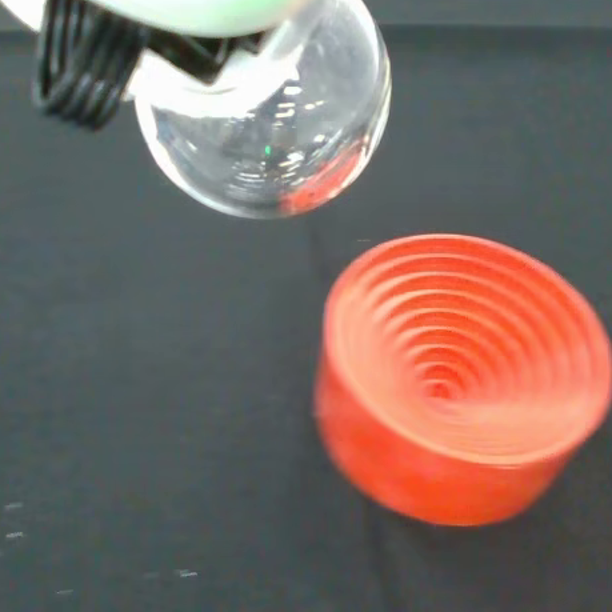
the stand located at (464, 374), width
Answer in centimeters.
9.6 centimeters
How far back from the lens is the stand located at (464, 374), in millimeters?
314 millimeters
